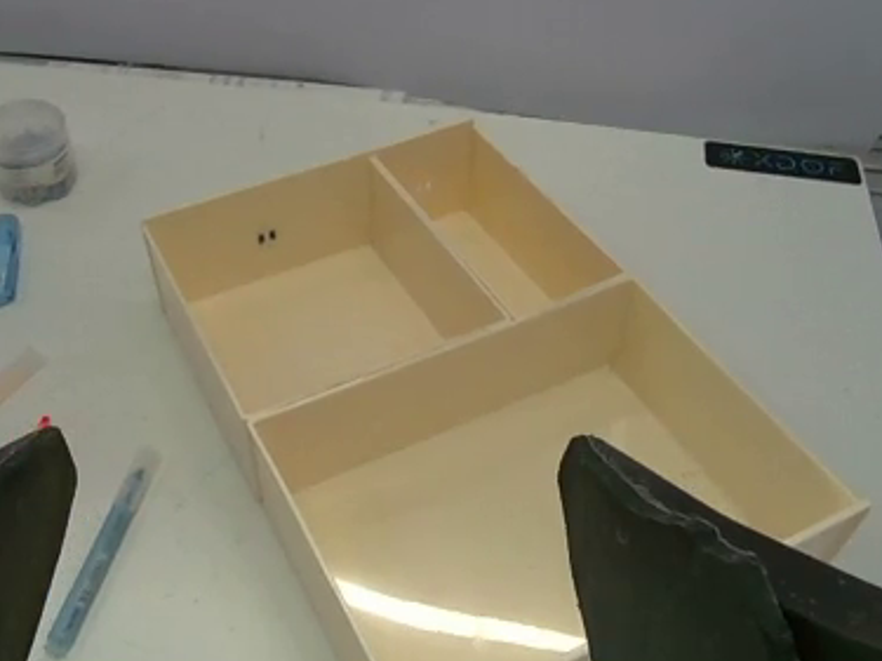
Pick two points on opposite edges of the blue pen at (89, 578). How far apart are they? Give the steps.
Real span ≈ 12.0 cm
Opposite edges: (52, 656), (151, 453)
Span in pixels = sqrt((151 - 52)^2 + (656 - 453)^2) = 226 px
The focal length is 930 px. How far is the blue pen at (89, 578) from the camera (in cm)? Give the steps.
Distance from the camera = focal length * real span / span in pixels = 930 * 12.0 / 226 = 49.4 cm
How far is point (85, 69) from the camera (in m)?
0.79
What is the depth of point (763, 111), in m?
0.72
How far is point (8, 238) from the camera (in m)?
0.62
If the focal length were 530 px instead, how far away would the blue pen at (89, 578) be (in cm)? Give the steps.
Distance from the camera = focal length * real span / span in pixels = 530 * 12.0 / 226 = 28.1 cm
